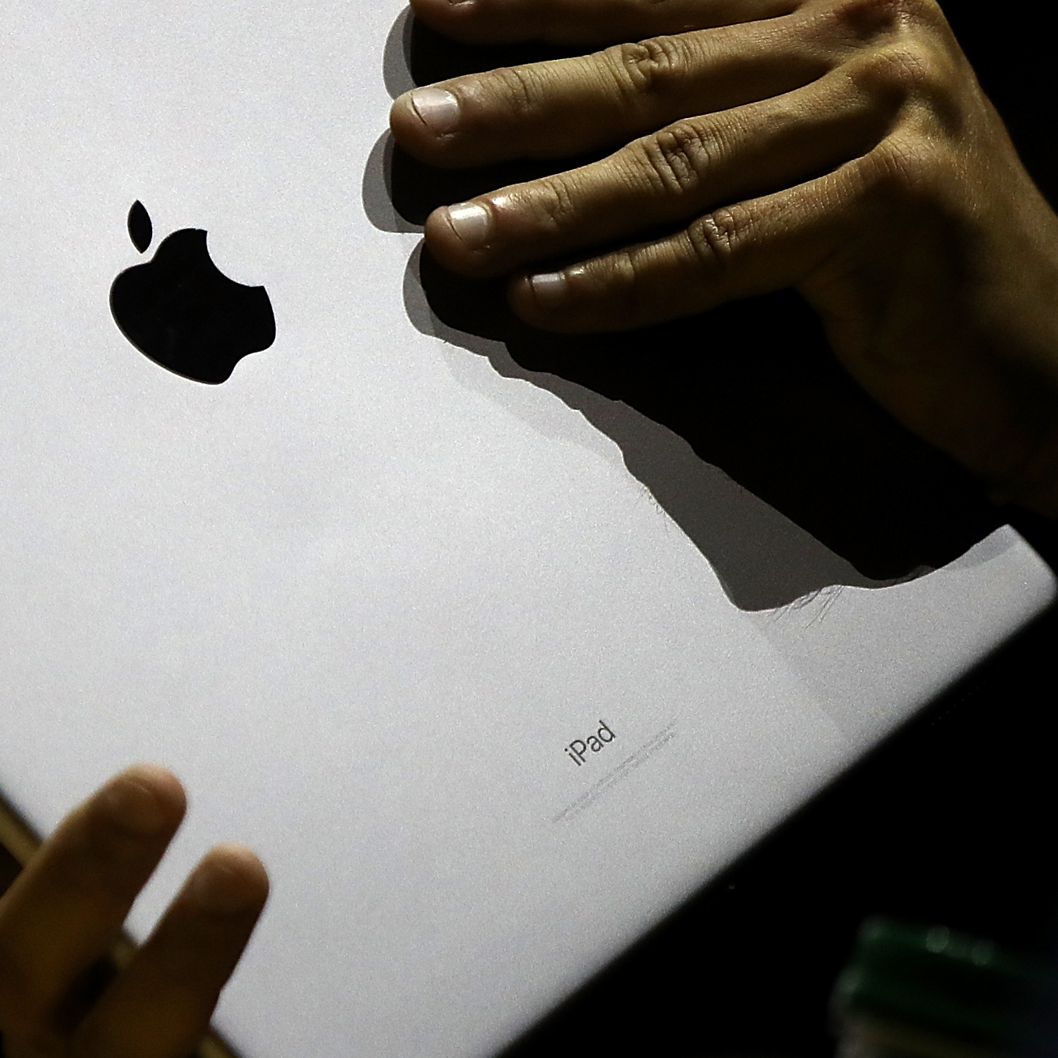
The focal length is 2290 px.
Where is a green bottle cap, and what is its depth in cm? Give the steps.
Position in the image: (943, 983)
Edges: (848, 964), (1043, 1005)
Apparent size = √((1043 − 848)² + (1005 − 964)²) = 199 px
Real size ≈ 3.6 cm
Depth = focal length × real size / apparent size = 2290 × 3.6 / 199 = 41.4 cm
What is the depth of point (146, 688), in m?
0.374
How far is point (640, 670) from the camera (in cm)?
39.4
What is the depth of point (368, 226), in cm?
40.1
